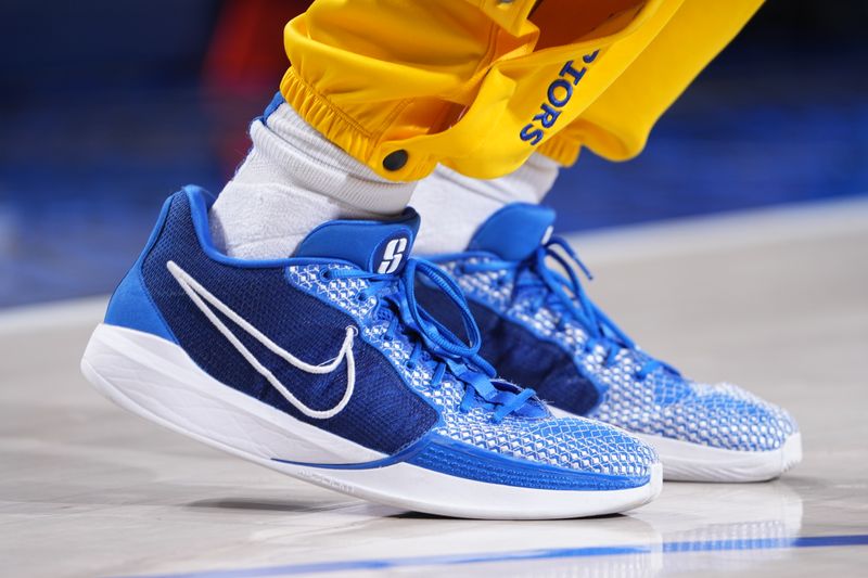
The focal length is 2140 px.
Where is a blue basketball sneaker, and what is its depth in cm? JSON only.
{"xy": [346, 377], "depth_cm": 112.6}
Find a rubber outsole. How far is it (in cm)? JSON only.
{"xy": [285, 437], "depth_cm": 112.9}
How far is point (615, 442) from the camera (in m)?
1.138
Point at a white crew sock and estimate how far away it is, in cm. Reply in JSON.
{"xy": [295, 190], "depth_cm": 113.2}
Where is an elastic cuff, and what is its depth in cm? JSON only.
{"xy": [353, 135], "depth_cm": 109.3}
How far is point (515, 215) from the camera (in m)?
1.290
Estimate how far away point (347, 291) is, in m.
1.134
